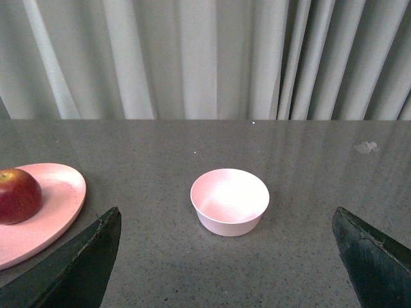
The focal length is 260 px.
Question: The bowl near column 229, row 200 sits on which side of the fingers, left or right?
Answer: Right.

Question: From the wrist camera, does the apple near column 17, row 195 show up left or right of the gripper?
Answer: Left.

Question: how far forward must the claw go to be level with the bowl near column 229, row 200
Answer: 27.4 cm.

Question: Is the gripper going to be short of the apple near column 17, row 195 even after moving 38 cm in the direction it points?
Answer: No.

